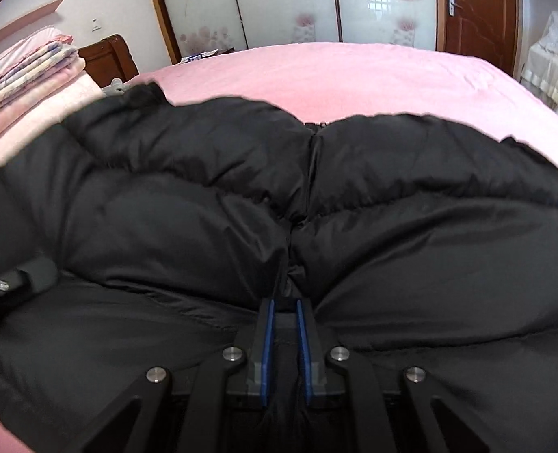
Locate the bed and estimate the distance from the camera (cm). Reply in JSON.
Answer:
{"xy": [367, 71], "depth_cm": 55.2}

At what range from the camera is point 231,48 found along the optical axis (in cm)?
148.4

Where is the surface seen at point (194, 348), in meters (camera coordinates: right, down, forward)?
(-0.046, 0.065, 0.119)

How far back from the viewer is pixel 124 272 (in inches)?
5.43

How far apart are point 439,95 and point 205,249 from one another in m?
0.572

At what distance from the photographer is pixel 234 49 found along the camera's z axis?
151.6 centimetres

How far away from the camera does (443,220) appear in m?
0.120

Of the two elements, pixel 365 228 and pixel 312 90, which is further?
pixel 312 90

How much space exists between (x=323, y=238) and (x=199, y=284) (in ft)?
0.244

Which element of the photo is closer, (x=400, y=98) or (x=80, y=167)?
(x=80, y=167)

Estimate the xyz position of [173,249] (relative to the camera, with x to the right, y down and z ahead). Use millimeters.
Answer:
(-60, 12, 133)

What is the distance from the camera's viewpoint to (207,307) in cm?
13.8

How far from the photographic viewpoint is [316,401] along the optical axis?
0.200ft

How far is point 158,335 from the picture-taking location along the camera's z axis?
12.2cm

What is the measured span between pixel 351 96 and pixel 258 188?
0.403 m

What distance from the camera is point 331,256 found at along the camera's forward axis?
128 millimetres

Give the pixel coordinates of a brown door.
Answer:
(484, 10)

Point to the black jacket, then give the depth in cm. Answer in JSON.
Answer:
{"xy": [244, 214], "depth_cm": 13.9}

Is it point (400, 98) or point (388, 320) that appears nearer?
point (388, 320)

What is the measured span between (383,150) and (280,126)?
0.069 metres
